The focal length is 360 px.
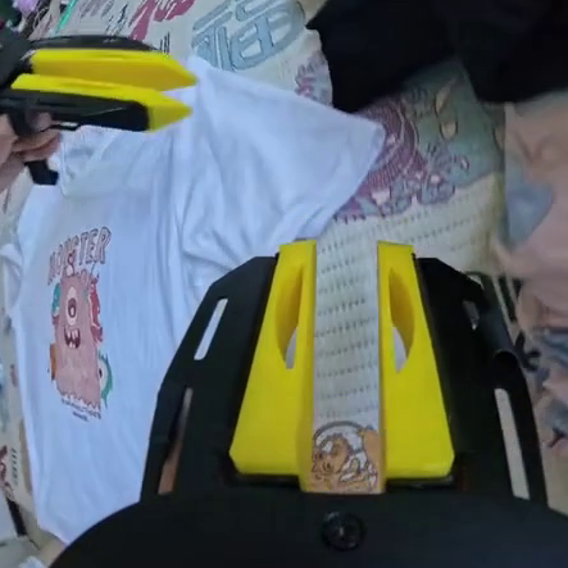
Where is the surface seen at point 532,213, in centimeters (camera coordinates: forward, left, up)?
(13.7, -11.3, 3.1)

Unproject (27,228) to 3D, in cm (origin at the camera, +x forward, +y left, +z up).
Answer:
(58.0, 47.6, 9.1)

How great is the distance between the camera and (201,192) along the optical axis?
320 millimetres

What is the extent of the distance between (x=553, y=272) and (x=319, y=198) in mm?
166

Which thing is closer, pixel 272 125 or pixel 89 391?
pixel 272 125

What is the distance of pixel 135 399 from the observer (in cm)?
35.0

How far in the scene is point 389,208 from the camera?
22.4cm

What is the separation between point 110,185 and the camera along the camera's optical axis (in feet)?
1.343

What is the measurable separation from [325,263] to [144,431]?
0.833 ft

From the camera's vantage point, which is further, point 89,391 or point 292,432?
point 89,391

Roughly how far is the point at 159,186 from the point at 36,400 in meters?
0.463

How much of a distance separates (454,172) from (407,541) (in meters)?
0.209

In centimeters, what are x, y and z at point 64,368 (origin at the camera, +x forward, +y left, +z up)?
(45.7, 30.8, -11.9)

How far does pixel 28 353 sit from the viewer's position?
1.843 feet

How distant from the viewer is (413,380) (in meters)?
0.072

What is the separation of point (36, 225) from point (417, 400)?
69.9 centimetres

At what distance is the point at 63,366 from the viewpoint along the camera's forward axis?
459 mm

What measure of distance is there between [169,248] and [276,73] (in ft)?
0.607

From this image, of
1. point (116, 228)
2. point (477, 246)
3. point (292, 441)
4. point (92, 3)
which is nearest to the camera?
point (292, 441)

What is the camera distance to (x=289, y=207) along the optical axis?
26.6 centimetres

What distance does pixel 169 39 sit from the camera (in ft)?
1.314

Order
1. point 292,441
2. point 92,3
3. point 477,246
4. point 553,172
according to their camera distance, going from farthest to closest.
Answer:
point 92,3 > point 477,246 > point 553,172 > point 292,441

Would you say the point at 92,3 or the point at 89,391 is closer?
the point at 89,391
